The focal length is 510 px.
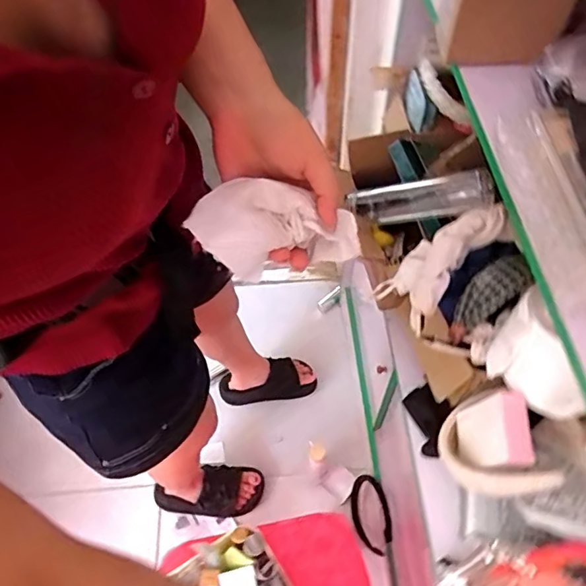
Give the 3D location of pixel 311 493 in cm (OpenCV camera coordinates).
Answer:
(4.4, 46.7, 118.1)

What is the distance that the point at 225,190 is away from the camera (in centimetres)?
36.5

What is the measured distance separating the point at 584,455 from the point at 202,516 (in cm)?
88.6

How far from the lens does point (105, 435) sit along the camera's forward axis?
1.904 ft

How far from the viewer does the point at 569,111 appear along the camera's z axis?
0.484 meters

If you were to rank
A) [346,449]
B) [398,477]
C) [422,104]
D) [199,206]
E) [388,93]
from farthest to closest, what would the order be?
1. [346,449]
2. [398,477]
3. [388,93]
4. [422,104]
5. [199,206]

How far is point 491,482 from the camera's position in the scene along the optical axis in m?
0.530

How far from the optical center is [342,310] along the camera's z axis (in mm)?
1430

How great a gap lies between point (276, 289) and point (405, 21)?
80.7cm

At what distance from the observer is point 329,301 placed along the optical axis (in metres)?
1.436

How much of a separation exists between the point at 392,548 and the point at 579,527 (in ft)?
2.060

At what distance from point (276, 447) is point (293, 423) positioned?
0.076 meters

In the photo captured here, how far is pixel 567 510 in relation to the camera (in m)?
0.493

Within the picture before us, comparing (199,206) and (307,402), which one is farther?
(307,402)

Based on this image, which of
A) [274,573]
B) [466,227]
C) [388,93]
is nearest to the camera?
[466,227]

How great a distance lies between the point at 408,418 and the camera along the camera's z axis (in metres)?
0.675

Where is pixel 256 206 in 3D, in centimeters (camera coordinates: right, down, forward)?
(-2.6, -6.2, 36.6)

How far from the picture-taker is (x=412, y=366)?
0.715m

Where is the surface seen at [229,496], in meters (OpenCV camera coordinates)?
(-0.140, 0.452, 1.125)

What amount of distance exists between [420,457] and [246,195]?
0.448 metres

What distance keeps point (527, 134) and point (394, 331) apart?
1.121ft

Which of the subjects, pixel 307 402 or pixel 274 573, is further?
pixel 307 402

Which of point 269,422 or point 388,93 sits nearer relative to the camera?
point 388,93
